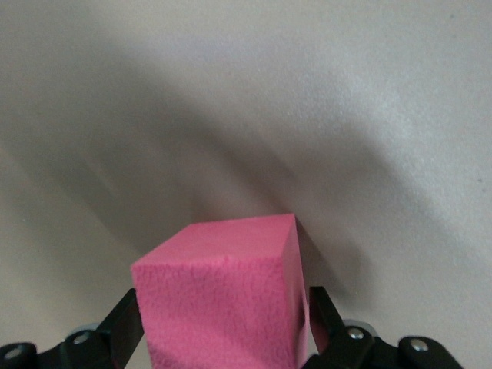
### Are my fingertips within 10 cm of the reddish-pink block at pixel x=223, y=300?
yes

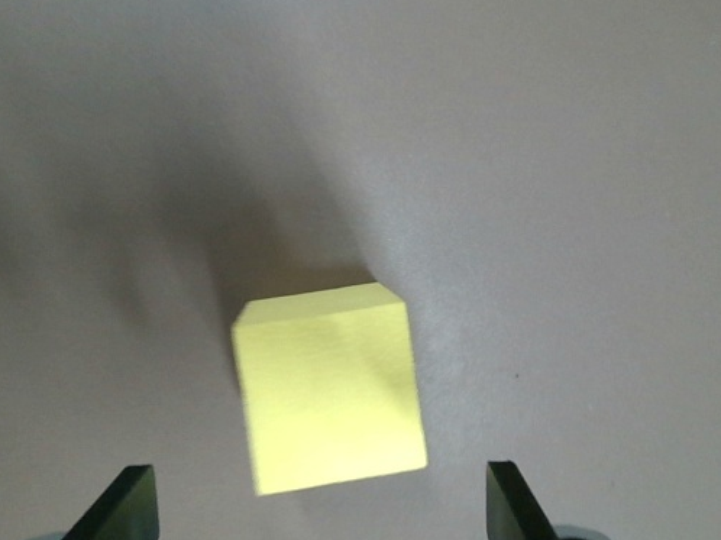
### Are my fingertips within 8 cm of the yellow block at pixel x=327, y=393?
yes

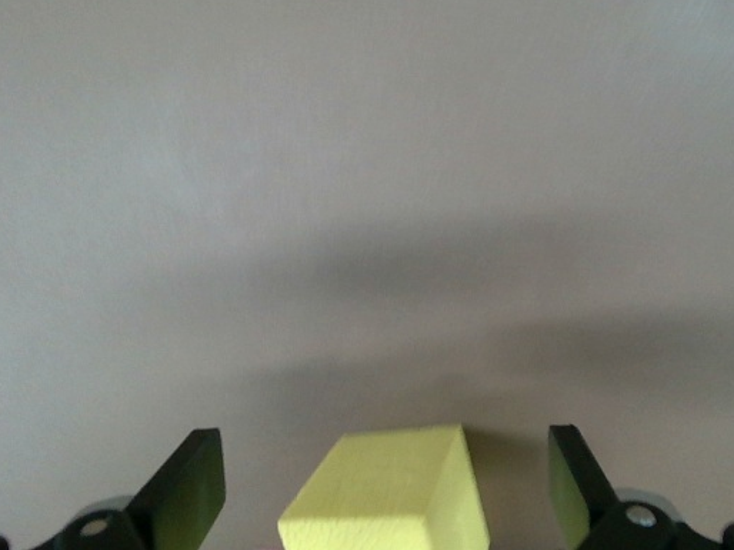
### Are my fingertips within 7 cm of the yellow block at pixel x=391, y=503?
yes

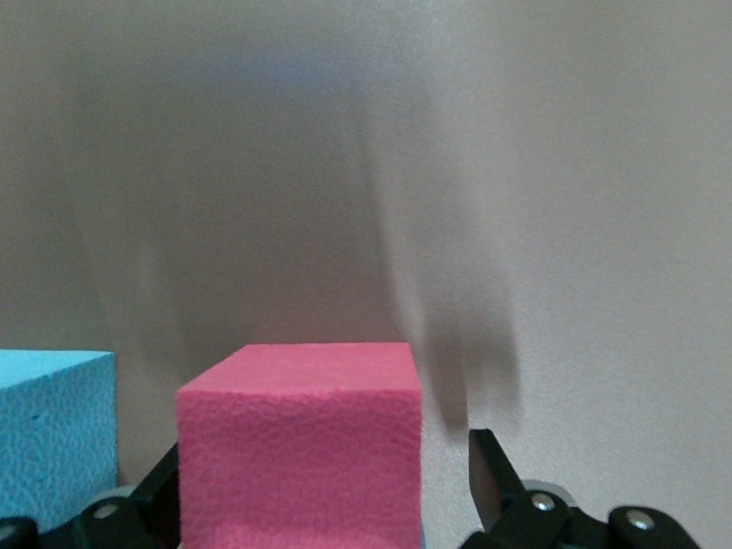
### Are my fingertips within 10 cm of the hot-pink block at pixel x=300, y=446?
yes

